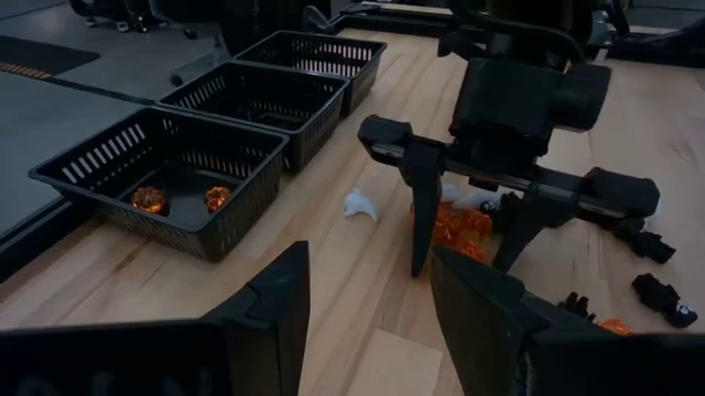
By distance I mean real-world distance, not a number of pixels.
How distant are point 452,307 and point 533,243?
200 millimetres

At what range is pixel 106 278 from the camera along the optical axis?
0.799ft

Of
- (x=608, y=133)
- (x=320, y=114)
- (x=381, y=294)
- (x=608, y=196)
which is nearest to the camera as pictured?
(x=608, y=196)

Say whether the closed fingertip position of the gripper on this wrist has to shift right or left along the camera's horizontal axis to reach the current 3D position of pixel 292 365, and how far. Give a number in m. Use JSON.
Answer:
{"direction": "left", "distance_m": 0.024}

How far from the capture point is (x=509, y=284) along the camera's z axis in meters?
0.079

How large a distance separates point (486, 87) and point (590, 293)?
152mm

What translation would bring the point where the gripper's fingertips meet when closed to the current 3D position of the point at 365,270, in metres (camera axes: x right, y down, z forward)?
(-0.003, 0.028, 0.137)

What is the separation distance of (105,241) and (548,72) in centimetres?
31.4

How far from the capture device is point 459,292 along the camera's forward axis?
8.6 cm

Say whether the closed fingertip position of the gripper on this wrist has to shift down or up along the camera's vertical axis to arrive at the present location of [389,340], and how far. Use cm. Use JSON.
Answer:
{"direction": "down", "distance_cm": 6.2}

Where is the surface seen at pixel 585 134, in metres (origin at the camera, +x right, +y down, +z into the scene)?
(0.239, -0.069, 0.367)

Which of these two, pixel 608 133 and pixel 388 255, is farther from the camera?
pixel 608 133

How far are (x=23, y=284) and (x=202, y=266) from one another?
119 mm

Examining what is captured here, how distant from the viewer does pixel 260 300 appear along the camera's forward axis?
0.221 ft

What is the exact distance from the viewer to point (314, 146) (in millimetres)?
335

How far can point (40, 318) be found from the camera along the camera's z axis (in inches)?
8.76

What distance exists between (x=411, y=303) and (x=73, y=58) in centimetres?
361.1

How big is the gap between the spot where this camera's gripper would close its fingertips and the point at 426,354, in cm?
11.8

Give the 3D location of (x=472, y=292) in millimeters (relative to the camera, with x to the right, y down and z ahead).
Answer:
(26, 21, 80)

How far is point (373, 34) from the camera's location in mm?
603

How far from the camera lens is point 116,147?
297 mm

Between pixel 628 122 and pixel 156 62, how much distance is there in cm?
313.9

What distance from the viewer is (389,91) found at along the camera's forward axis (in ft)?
1.462

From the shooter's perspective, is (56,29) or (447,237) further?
(56,29)

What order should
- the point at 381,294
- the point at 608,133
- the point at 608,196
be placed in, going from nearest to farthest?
the point at 608,196 → the point at 381,294 → the point at 608,133

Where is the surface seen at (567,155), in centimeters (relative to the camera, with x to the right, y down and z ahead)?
(20.4, -4.4, 34.0)

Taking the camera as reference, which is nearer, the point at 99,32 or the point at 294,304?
the point at 294,304
